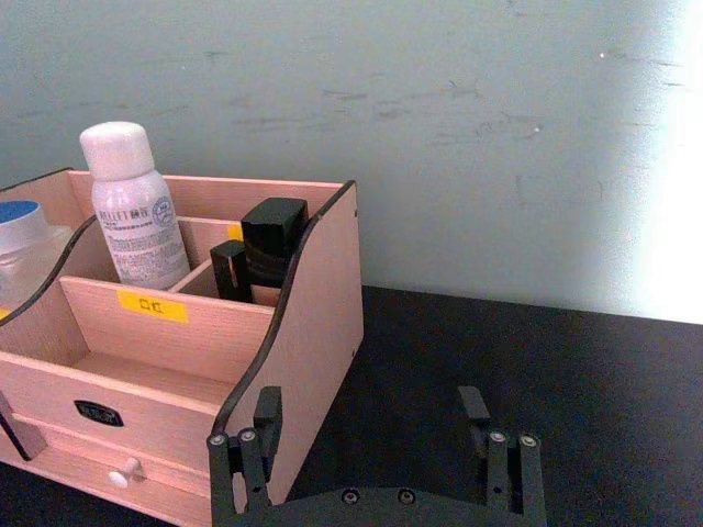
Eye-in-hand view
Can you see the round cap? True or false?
True

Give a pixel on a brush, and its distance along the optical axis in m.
Not in view

